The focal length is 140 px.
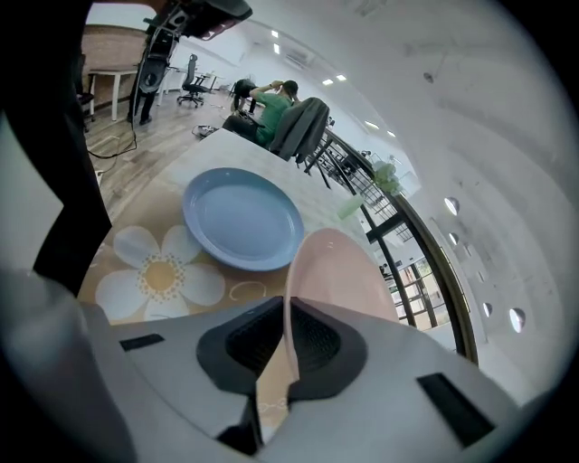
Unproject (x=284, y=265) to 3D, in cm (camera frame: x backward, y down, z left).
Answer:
(-22.3, 5.8, 0.6)

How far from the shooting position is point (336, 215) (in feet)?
1.85

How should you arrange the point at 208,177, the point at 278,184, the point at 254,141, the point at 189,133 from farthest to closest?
the point at 189,133, the point at 254,141, the point at 278,184, the point at 208,177

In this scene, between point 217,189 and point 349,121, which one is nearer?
point 217,189

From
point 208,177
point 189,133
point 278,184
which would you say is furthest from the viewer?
point 189,133

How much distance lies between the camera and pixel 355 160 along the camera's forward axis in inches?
40.38

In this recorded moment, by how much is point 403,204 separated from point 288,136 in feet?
3.66

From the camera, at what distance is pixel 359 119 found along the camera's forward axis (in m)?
3.36

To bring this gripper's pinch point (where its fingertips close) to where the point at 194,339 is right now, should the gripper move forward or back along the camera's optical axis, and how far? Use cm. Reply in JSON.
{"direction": "back", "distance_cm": 6.1}

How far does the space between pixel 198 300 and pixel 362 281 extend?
23.4cm

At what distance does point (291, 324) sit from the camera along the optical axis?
94 mm

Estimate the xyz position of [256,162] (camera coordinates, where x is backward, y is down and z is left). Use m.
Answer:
(-0.440, -0.241, 0.111)

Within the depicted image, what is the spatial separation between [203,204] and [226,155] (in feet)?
0.77

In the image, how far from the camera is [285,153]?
4.043 feet

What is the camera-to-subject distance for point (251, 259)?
0.22 metres

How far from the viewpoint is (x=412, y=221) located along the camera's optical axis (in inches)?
20.53

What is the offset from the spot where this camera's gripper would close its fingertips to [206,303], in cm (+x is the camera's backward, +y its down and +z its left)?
(-4.7, 4.4, 10.2)

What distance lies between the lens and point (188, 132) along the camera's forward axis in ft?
4.82

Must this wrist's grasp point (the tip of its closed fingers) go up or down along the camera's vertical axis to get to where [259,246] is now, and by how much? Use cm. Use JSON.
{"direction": "up", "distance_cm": 2.4}

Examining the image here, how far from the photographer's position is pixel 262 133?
1.22 m

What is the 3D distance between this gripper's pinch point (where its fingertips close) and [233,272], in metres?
0.12

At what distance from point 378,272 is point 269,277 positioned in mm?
186

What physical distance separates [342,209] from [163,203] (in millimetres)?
589

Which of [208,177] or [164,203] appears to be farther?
[208,177]

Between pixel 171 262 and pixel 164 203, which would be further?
pixel 164 203

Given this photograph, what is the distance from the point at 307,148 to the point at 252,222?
1.30 m

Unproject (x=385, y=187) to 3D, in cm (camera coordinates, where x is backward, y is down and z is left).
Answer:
(-44.8, -16.8, -37.7)
